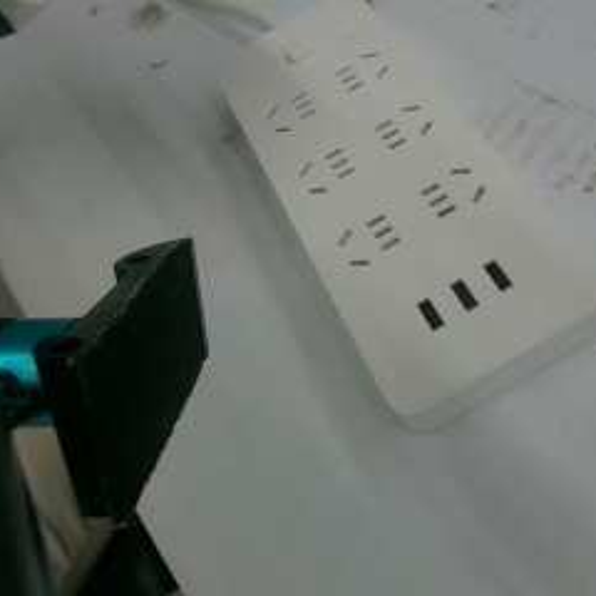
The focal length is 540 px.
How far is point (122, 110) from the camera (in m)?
0.33
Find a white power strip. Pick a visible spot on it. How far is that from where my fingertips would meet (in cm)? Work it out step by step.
Where the fingertips would meet: at (407, 329), depth ~ 11.2 cm
White power strip: at (468, 294), depth ~ 19.5 cm
Ahead = object depth - fingertip depth = 19.5 - 11.2 = 8.3 cm
Right of the fingertips ~ 2.9 cm
Down from the fingertips ~ -0.8 cm
Distance = sqrt(ahead**2 + right**2 + down**2) = sqrt(8.3**2 + 2.9**2 + (-0.8)**2) = 8.8 cm
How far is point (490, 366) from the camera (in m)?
0.18
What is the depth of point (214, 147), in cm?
30.0
